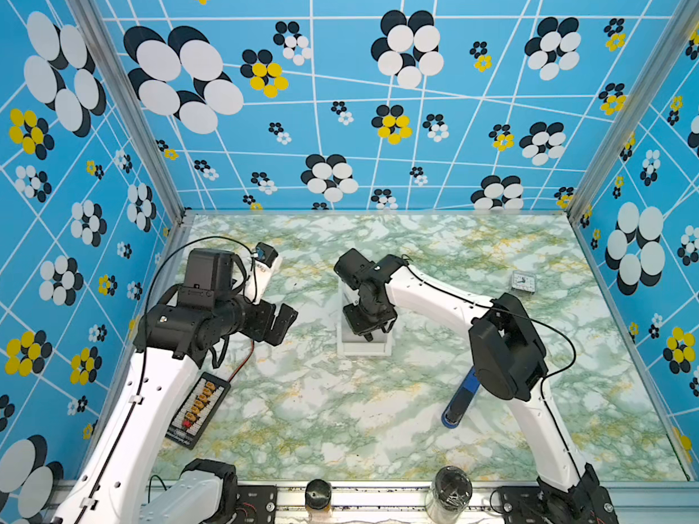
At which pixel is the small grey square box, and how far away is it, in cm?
(524, 281), 104.1 cm
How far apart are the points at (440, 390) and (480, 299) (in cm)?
37.2
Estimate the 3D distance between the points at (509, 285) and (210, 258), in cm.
78.5
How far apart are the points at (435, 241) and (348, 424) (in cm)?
54.8
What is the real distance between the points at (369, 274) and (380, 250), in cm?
42.4
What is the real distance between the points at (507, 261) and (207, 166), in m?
0.855
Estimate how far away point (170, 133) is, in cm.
105.9
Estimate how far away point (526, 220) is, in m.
1.202
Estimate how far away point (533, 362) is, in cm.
59.3
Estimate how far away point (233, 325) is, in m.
0.606
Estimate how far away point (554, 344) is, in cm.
95.6
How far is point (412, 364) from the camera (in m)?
0.932
